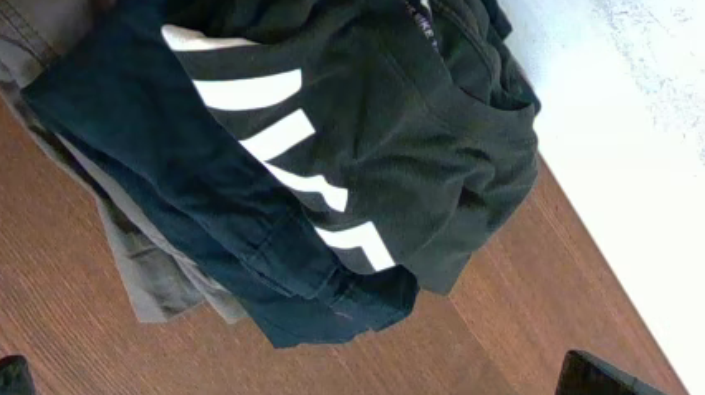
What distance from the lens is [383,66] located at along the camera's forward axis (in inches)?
10.79

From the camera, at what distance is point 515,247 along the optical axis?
476 millimetres

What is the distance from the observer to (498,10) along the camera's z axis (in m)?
0.406

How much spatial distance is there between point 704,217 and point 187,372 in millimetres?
382

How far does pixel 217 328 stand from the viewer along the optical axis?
36.7 centimetres

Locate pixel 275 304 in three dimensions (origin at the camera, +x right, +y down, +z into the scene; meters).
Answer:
(-0.046, 0.063, 0.312)

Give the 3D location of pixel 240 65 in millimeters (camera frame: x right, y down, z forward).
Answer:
(-51, -60, 241)

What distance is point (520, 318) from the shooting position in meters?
0.478

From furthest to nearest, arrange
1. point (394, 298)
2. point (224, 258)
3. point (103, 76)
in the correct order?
point (394, 298), point (224, 258), point (103, 76)

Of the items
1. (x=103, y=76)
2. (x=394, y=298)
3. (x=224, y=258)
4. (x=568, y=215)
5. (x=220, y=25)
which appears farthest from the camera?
(x=568, y=215)

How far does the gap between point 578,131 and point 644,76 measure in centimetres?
7.9

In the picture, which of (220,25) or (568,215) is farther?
(568,215)

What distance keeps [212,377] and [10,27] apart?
0.254m

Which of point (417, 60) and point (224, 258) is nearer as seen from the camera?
point (417, 60)

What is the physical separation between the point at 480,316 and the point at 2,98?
389 millimetres

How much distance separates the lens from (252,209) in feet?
0.961

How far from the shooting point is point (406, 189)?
29.7 centimetres

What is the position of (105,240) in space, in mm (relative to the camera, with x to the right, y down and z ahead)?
(-162, 28, 336)

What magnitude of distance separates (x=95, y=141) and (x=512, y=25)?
311 millimetres

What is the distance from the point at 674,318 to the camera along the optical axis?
0.506 metres

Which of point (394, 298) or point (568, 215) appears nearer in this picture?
point (394, 298)

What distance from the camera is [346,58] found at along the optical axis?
0.866 feet

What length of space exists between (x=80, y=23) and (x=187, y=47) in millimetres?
95
